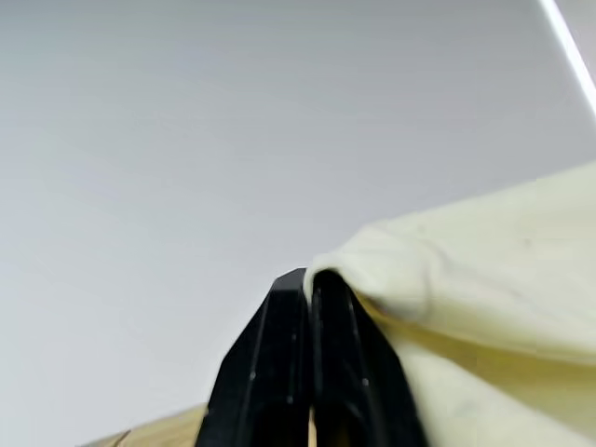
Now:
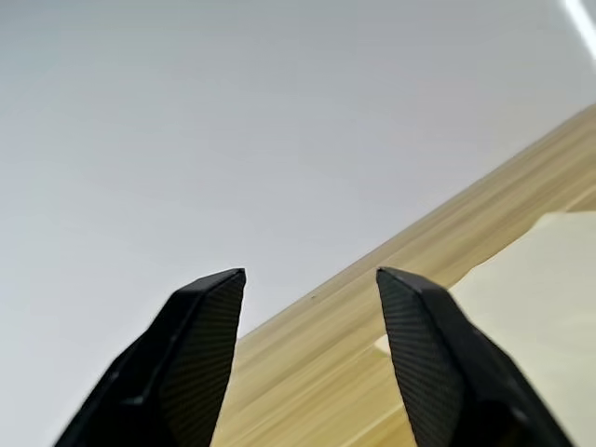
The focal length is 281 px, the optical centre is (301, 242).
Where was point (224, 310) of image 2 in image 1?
on the gripper
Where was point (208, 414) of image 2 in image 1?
on the gripper
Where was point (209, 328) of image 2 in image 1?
on the gripper
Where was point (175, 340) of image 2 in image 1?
on the gripper
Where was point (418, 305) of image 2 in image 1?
on the gripper
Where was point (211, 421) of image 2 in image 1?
on the gripper
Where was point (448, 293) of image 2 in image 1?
on the gripper
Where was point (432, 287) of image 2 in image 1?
on the gripper
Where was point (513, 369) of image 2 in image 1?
on the gripper
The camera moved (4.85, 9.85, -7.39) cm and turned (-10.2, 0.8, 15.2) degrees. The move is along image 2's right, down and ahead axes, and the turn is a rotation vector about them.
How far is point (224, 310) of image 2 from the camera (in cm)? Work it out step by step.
Match in image 1: it moves with the camera, so can't triangulate
Depth ≈ 8.1 cm
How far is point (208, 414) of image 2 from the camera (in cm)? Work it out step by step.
Match in image 1: it moves with the camera, so can't triangulate
Depth ≈ 6.9 cm
